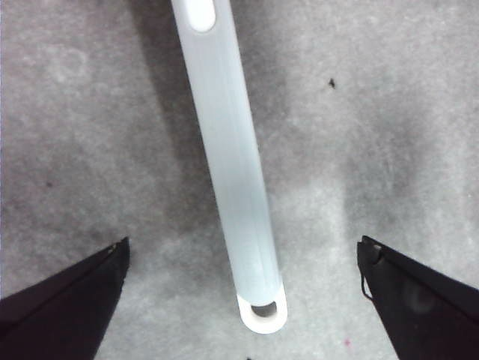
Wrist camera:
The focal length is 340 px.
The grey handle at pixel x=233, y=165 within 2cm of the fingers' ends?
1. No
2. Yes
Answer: 1.
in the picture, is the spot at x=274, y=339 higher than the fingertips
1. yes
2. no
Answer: 2.
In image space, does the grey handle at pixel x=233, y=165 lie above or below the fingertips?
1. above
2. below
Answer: 1.
